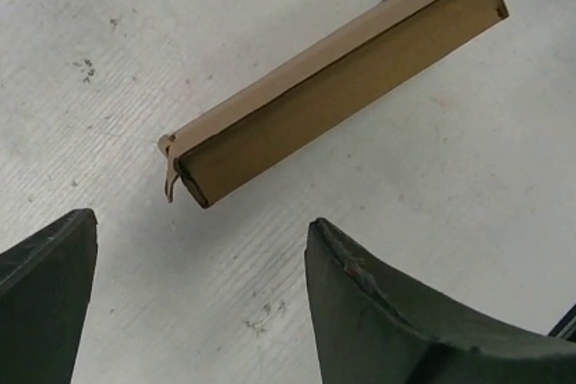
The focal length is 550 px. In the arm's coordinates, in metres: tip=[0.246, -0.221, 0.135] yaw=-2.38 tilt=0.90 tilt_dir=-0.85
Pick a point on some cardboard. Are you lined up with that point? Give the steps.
Cardboard: at (420, 24)
Where the gripper would land if lowered straight down: (198, 212)
Offset right in the image ≈ 0.075 m
Offset up in the image ≈ 0.067 m
Image right, in the arm's axes = (cos(yaw), sin(yaw)) = (cos(-2.38), sin(-2.38)) = (-0.724, -0.690)
Image up, in the arm's axes = (-sin(yaw), cos(yaw)) = (0.690, -0.724)
Move = offset right * image right + offset up * image up = 0.075 * (-0.724, -0.690) + 0.067 * (0.690, -0.724) = (-0.008, -0.100) m
Goal = tip + move = (0.246, -0.221) + (-0.008, -0.100) = (0.238, -0.321) m
Length of the move = sqrt((-0.008)^2 + (-0.100)^2) = 0.100 m
Lined up (within 0.02 m)? 0.100 >= 0.02, so no
